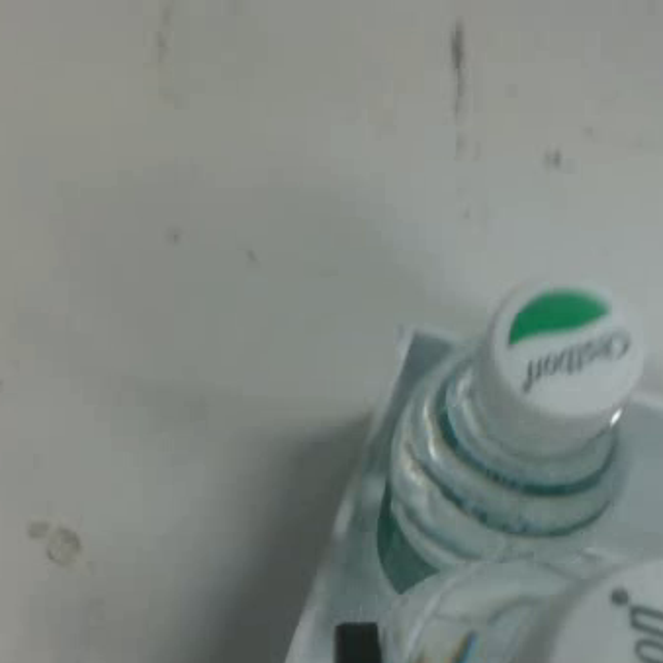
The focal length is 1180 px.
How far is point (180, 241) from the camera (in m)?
0.452
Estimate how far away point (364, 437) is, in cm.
43.0
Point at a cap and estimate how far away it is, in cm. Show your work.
Location: (558, 366)
Edges: (508, 442), (601, 293)
Apparent span = sqrt((601 - 508)^2 + (442 - 293)^2) = 176 px
Physical span: about 3.6 cm
Depth = focal length * physical span / apparent span = 1180 * 3.6 / 176 = 24.1 cm
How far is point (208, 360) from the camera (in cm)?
43.7
